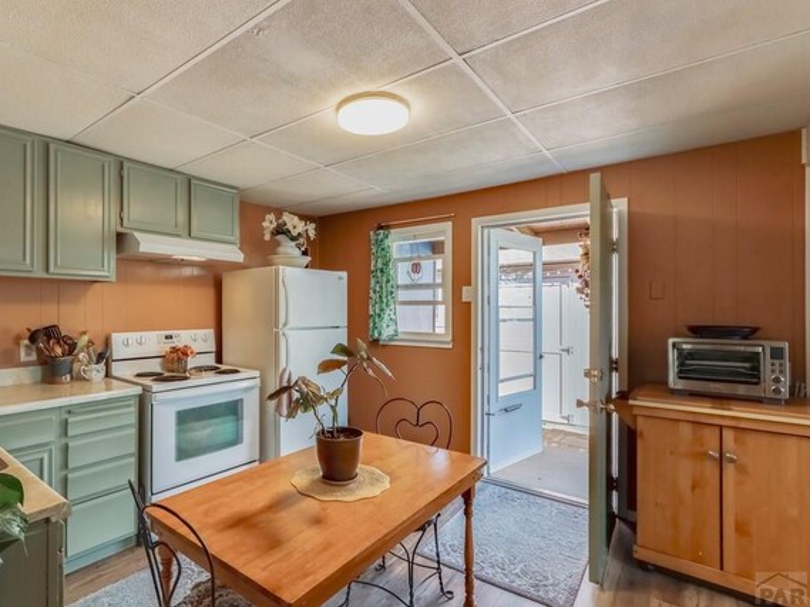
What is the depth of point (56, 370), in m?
2.604
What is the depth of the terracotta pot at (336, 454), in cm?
158.4
